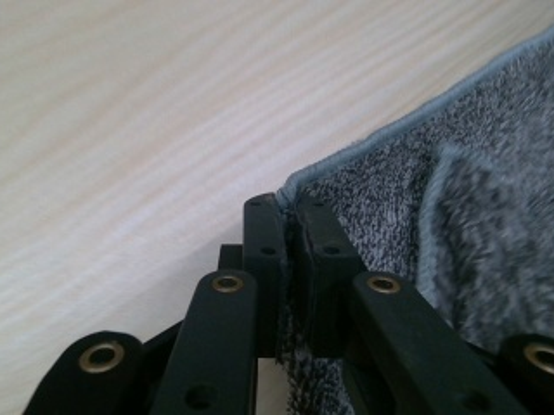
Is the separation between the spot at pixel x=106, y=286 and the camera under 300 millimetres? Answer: Yes.
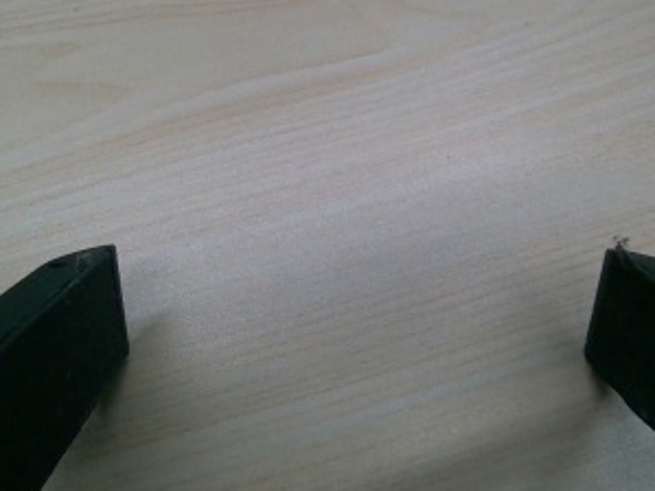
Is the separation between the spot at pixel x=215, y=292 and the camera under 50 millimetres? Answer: No.
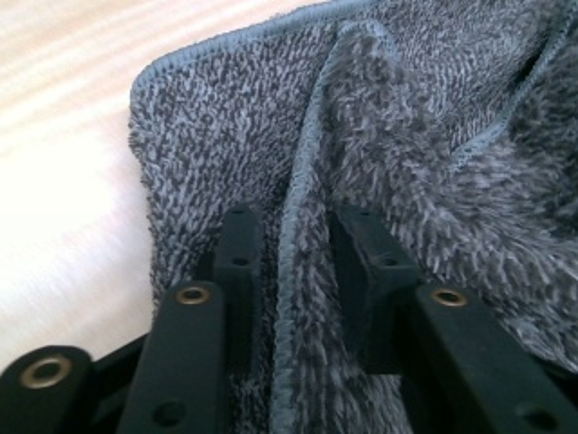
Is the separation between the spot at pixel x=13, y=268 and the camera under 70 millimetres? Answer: No.
